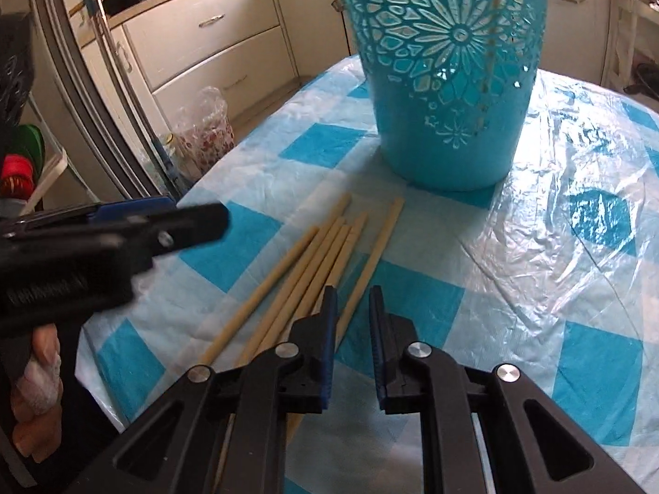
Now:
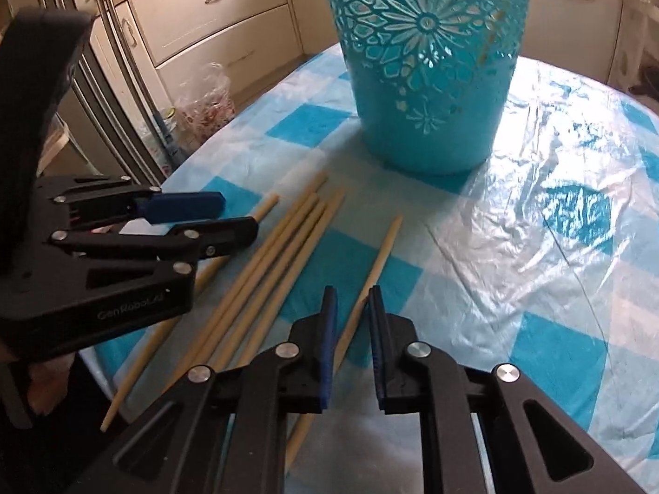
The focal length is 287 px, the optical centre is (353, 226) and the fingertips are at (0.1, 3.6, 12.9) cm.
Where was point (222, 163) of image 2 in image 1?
[235, 188]
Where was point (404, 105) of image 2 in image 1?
[433, 120]
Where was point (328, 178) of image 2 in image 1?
[352, 200]
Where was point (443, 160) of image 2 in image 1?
[470, 175]
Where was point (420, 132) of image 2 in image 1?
[449, 148]
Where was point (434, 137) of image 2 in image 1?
[462, 152]
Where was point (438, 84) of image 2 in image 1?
[469, 97]
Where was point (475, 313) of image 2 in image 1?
[521, 328]
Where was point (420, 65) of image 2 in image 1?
[452, 78]
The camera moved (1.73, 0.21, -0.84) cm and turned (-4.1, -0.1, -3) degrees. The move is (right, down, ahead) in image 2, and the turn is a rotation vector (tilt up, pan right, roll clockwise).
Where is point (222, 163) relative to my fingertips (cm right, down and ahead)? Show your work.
Match in image 1: (235, 188)
Lens distortion: too large to triangulate
Estimated depth ≈ 20.8 cm
Right of the camera ≈ -10.5 cm
Down from the camera ≈ -5.0 cm
From the fingertips = (right, down, depth) - fingertips = (-10.5, -5.0, 20.8) - (0.1, 3.6, 12.9) = (-10.6, -8.6, 7.9) cm
Would closing now pinch that exact spot? no
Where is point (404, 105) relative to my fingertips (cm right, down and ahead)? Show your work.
Match in image 1: (433, 120)
Lens distortion: too large to triangulate
Estimated depth ≈ 13.9 cm
Right of the camera ≈ 2.7 cm
Down from the camera ≈ -6.3 cm
From the fingertips = (right, down, depth) - fingertips = (2.7, -6.3, 13.9) - (0.1, 3.6, 12.9) = (2.6, -9.9, 1.0) cm
Would closing now pinch that exact spot? no
